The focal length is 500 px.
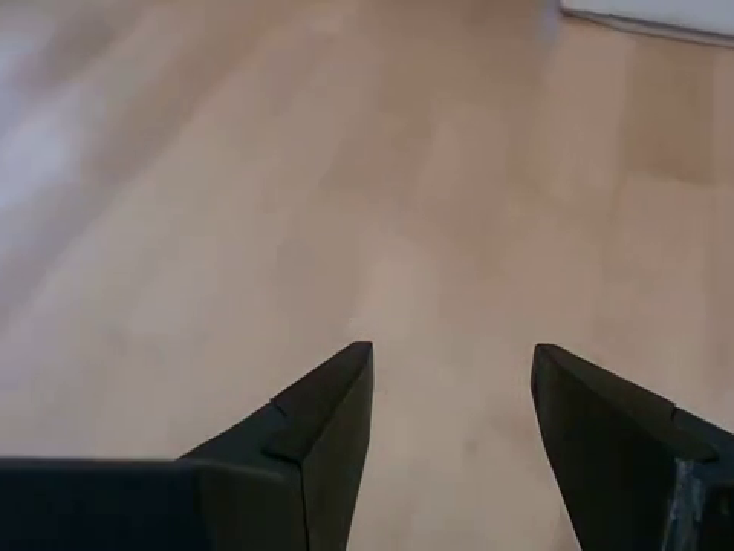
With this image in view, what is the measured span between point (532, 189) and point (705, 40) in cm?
18.4

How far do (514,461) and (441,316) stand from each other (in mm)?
64

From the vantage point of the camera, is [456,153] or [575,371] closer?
[575,371]

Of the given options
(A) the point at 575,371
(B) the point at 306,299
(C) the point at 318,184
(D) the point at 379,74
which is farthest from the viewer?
(D) the point at 379,74

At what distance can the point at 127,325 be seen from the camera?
0.212m

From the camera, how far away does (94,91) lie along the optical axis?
30.1 centimetres

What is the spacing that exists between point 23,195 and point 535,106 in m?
0.276

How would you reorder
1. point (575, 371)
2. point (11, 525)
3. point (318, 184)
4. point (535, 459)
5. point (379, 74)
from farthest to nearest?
point (379, 74)
point (318, 184)
point (535, 459)
point (575, 371)
point (11, 525)

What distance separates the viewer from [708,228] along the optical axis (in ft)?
0.741

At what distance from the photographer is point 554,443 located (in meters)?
0.089

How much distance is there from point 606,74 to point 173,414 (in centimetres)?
29.9

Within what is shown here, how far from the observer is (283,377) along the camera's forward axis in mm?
196

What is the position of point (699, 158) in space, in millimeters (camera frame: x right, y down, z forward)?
(176, -62, 252)

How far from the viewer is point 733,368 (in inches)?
7.38

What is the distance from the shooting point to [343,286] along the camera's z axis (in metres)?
0.218

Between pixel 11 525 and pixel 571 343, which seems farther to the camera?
pixel 571 343

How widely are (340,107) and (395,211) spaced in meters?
0.084

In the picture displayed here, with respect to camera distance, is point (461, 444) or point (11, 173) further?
point (11, 173)

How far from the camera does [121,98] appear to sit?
29.7 cm

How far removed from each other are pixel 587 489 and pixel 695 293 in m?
0.171

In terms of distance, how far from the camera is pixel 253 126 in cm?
27.8

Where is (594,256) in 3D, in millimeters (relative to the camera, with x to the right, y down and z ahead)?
(104, -9, 220)

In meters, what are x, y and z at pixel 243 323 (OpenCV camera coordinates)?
(-0.051, 0.020, 0.210)
